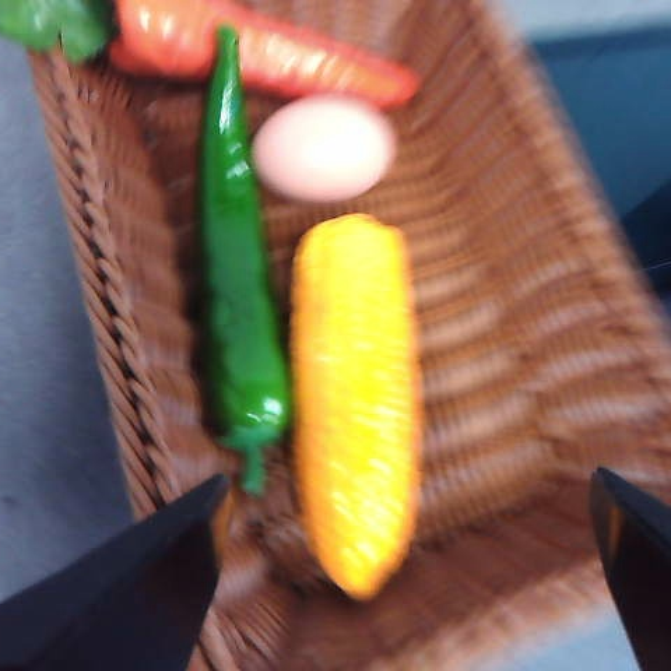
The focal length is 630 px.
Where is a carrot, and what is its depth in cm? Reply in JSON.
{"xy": [262, 51], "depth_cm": 27.7}
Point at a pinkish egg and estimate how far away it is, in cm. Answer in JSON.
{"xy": [323, 147], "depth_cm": 27.0}
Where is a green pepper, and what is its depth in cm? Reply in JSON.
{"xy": [242, 322], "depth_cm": 24.1}
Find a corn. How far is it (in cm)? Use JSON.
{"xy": [352, 392], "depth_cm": 23.0}
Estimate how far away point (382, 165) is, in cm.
28.9
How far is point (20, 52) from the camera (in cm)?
31.1
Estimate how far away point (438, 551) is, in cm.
24.6
